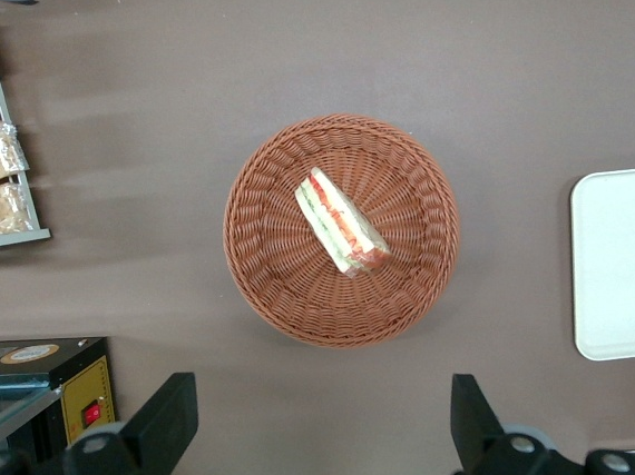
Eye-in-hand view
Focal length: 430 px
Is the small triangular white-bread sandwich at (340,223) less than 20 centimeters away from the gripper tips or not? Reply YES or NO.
NO.
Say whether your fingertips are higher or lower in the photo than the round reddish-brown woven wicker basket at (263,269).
Lower.
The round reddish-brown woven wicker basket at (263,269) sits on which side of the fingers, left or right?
Left.
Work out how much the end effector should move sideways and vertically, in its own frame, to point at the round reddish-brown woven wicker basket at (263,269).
11.4 centimeters left, 5.4 centimeters down.
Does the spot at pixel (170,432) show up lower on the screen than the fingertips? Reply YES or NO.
YES.
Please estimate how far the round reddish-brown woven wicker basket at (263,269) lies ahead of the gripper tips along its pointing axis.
About 41.1 centimeters.
